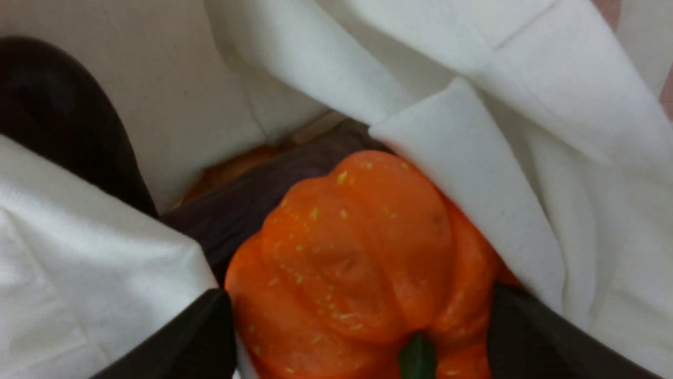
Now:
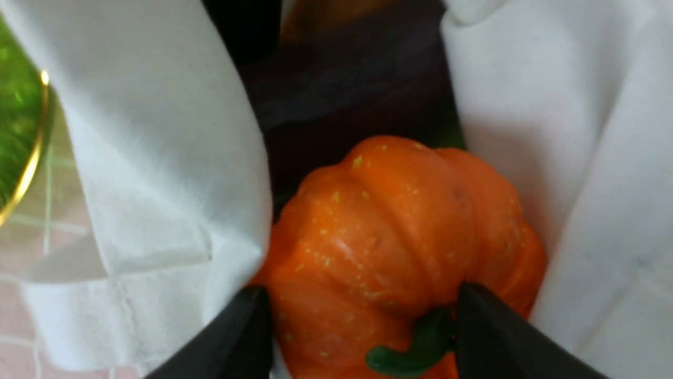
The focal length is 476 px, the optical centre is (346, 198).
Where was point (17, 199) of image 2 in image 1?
out of view
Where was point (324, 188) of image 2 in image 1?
moved
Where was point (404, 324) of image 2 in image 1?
moved
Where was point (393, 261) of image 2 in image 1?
moved
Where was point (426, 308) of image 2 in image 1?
moved
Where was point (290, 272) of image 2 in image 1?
moved
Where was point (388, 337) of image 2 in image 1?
moved
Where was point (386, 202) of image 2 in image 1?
moved
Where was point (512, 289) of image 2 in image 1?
moved
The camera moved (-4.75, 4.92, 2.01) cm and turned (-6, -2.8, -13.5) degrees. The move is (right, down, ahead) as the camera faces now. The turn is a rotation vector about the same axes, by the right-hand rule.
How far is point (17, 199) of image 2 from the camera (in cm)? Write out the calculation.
Match in image 1: out of view, so can't triangulate
Depth: about 24.6 cm
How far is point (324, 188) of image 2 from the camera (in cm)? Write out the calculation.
Match in image 1: it moved, so can't triangulate
Depth: about 11.5 cm
